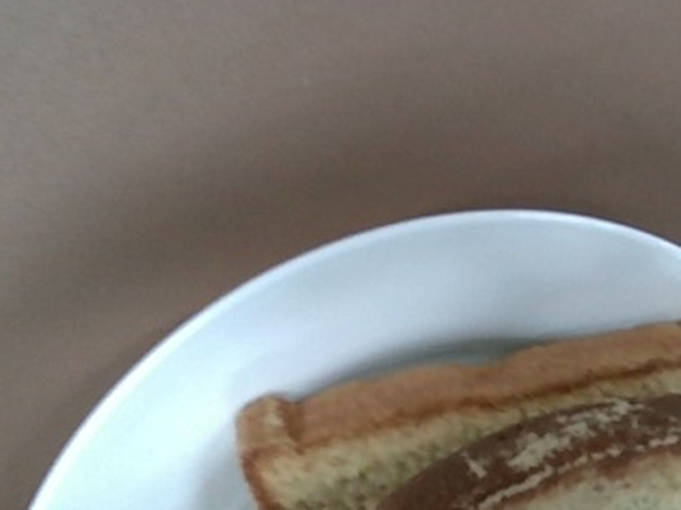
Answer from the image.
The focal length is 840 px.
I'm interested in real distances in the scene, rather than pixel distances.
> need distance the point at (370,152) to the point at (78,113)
Around 64mm
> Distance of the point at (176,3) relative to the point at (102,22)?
Around 16mm
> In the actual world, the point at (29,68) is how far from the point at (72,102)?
Around 10mm
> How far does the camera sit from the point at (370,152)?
Around 205mm
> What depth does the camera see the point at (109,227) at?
Around 198mm
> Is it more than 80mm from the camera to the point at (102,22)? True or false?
True
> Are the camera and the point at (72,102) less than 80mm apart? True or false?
False
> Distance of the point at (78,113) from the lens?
Around 193mm
